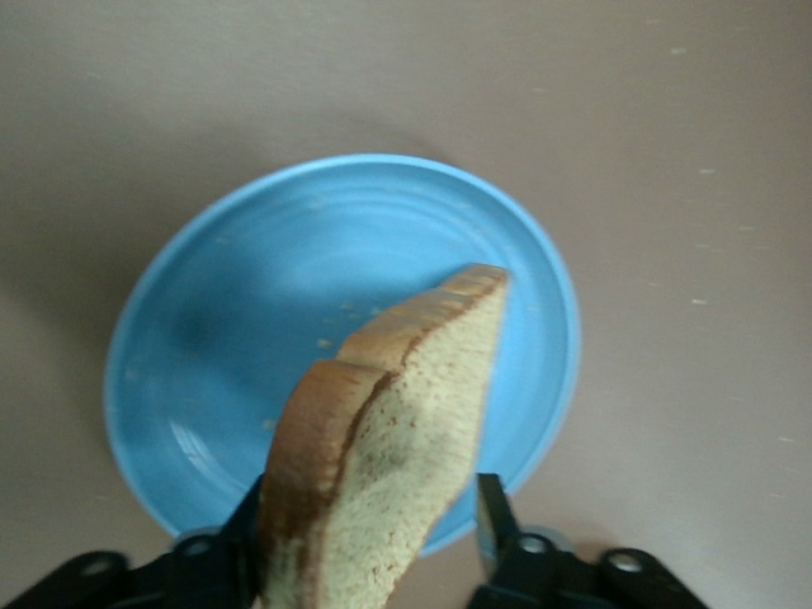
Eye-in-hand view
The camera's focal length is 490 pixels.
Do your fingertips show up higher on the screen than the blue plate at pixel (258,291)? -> No
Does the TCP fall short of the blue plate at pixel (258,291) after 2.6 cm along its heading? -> Yes
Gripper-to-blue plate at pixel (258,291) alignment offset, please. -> Left 5.1 cm; up 6.7 cm
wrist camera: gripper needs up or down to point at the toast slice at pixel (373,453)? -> Up
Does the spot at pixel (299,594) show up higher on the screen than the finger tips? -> No
